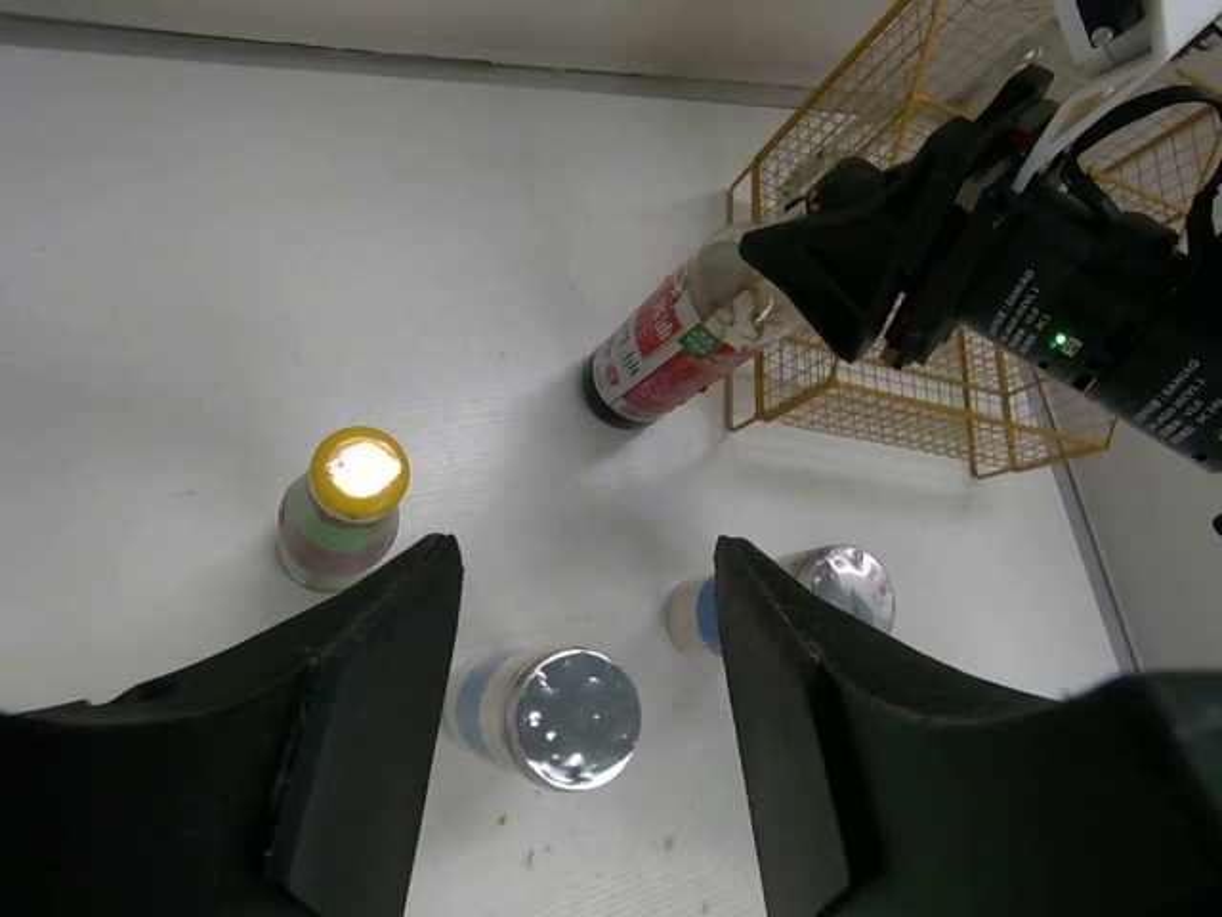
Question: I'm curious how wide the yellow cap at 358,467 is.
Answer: Looks like 3.3 centimetres.

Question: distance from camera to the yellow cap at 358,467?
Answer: I'd estimate 25.7 centimetres.

